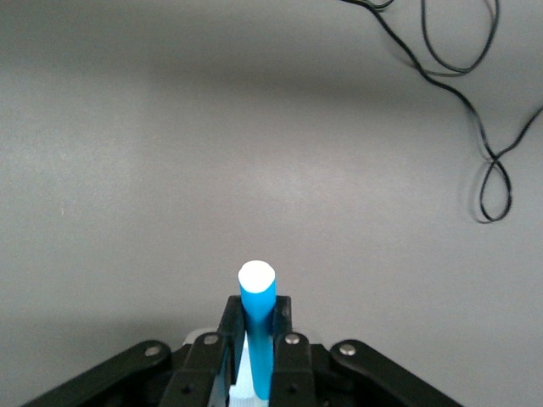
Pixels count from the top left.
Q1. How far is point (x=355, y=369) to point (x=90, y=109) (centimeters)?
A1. 36.1 cm.

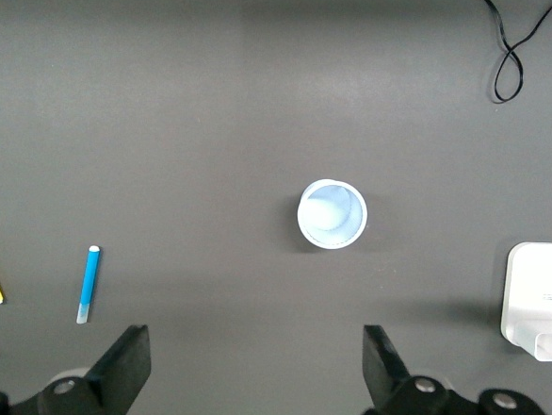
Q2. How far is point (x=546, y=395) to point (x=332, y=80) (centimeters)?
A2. 63.3 cm.

